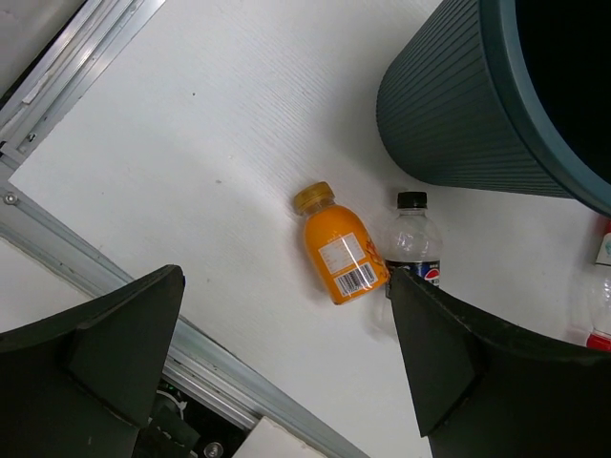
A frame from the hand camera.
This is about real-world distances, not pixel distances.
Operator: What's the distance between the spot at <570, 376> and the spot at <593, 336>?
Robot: Roughly 51.2 centimetres.
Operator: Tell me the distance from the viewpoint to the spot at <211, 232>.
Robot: 39.3 centimetres from the camera.
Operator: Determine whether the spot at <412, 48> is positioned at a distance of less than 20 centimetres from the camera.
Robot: Nope
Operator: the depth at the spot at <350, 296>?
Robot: 34.7 centimetres.
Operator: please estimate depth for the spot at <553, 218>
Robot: Its depth is about 44.8 centimetres.
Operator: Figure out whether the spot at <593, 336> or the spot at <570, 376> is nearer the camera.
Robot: Closer: the spot at <570, 376>
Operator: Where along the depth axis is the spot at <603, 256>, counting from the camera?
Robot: 44.1 centimetres from the camera.
